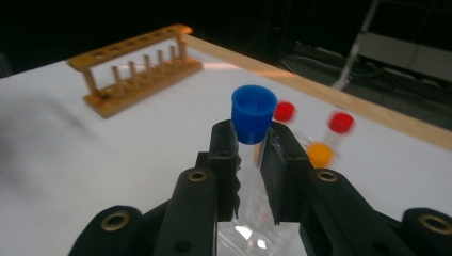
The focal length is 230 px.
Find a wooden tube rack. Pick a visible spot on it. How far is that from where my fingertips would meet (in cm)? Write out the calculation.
Where the fingertips would meet: at (243, 141), depth: about 11.2 cm
Wooden tube rack: at (109, 99), depth: about 40.0 cm
Forward = object depth - fingertip depth = 40.0 - 11.2 = 28.8 cm
Right of the fingertips: about -21.0 cm
Down from the fingertips: about -5.5 cm
Distance = sqrt(forward^2 + right^2 + down^2) = sqrt(28.8^2 + (-21.0)^2 + (-5.5)^2) = 36.1 cm
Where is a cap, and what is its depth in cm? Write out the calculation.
Location: (341, 120)
Opposite edges: (331, 117), (351, 127)
Span in pixels = sqrt((351 - 331)^2 + (127 - 117)^2) = 22 px
True span: about 1.9 cm
Depth = focal length * true span / span in pixels = 230 * 1.9 / 22 = 19.9 cm
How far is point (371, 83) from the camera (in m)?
1.743
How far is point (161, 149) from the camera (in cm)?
33.8
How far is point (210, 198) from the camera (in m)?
0.061
